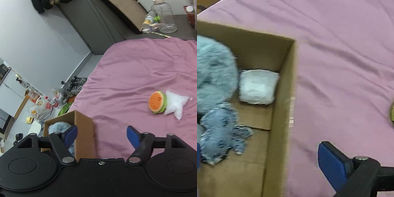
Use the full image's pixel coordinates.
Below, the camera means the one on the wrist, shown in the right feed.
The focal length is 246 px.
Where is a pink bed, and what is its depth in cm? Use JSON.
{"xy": [360, 33], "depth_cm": 38.2}
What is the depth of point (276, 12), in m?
0.369
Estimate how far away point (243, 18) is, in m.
0.353
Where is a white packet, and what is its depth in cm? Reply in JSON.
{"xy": [258, 86], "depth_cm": 27.4}
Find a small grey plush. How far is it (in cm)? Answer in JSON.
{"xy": [218, 130], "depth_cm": 23.5}
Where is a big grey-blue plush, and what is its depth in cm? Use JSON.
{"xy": [197, 72], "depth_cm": 22.8}
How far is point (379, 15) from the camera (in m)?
0.408
